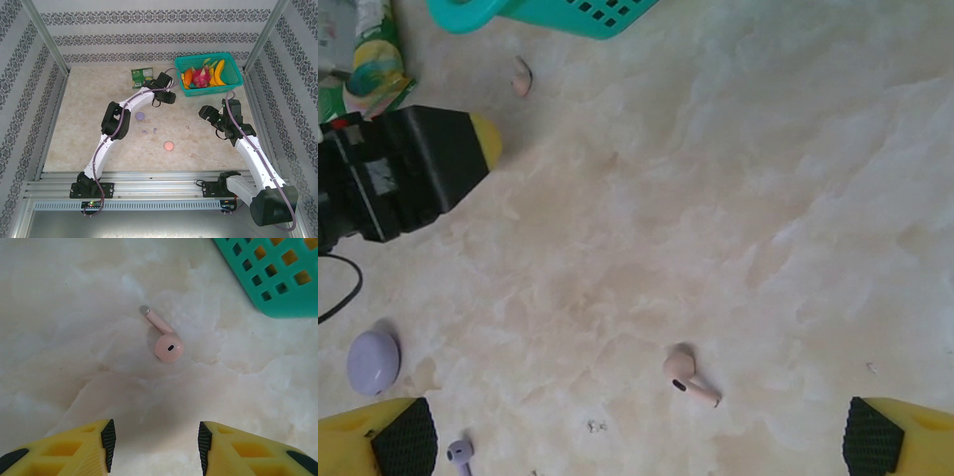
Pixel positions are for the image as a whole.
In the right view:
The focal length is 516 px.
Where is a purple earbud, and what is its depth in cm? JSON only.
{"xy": [462, 463], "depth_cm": 33.2}
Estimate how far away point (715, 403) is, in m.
0.25
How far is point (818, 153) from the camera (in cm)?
24.4
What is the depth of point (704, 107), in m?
0.28
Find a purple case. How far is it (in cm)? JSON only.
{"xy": [372, 359], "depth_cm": 38.2}
